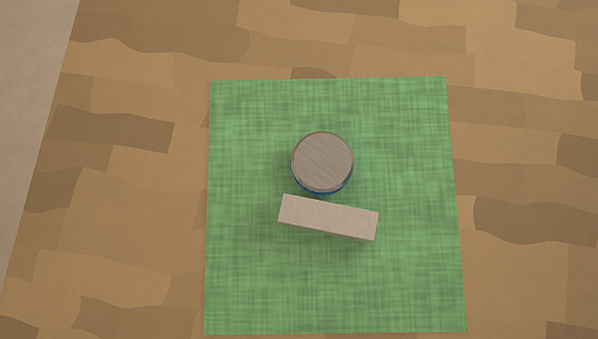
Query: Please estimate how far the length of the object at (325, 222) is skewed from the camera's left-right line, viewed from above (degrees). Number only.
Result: 12
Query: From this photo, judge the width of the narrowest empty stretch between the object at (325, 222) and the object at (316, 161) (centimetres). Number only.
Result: 1.2
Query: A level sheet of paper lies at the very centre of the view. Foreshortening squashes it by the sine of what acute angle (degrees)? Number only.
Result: 77
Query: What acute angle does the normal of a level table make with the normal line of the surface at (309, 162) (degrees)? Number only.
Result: 0
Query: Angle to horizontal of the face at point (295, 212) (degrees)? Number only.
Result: 0
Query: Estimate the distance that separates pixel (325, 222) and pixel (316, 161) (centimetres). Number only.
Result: 8.3
